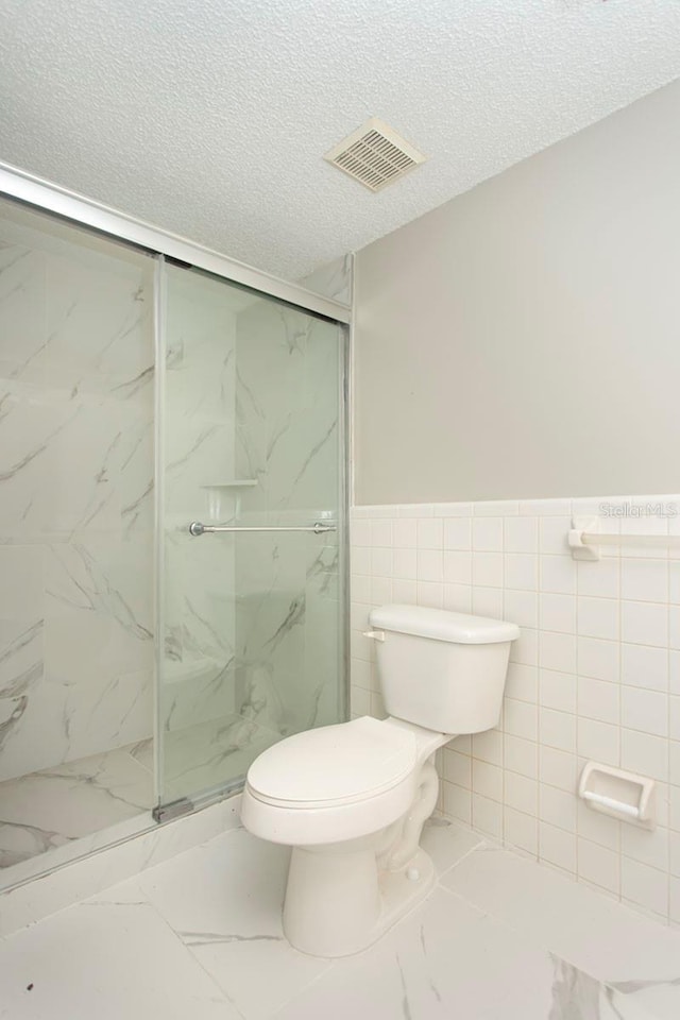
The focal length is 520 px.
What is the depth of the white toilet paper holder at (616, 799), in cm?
128.3
